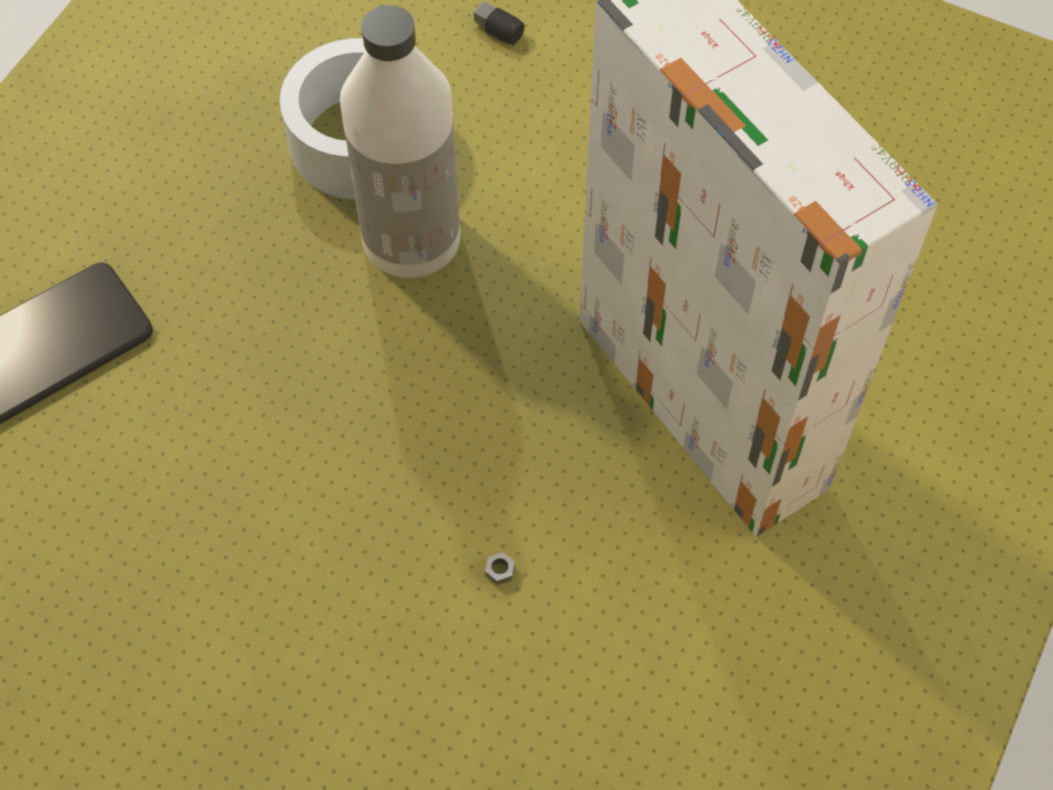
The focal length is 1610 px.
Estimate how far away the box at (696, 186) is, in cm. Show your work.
True span ≈ 23.2 cm
Opposite edges: (593, 60), (865, 393)
Span in the image = sqrt((865 - 593)^2 + (393 - 60)^2) = 430 px
Distance = focal length * true span / span in the image = 1610 * 23.2 / 430 = 86.9 cm
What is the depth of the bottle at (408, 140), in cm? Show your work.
True span ≈ 6.4 cm
Opposite edges: (347, 145), (453, 137)
Span in the image = sqrt((453 - 347)^2 + (145 - 137)^2) = 106 px
Distance = focal length * true span / span in the image = 1610 * 6.4 / 106 = 97.2 cm
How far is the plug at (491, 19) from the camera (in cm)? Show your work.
True span ≈ 3.9 cm
Opposite edges: (475, 10), (522, 36)
Span in the image = sqrt((522 - 475)^2 + (36 - 10)^2) = 54 px
Distance = focal length * true span / span in the image = 1610 * 3.9 / 54 = 116.3 cm
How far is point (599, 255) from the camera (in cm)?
95.9
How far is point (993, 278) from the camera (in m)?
1.066
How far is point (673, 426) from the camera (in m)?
1.000
